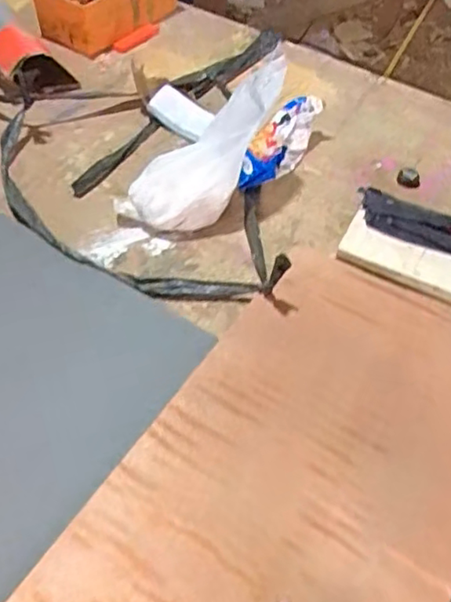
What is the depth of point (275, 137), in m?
0.798
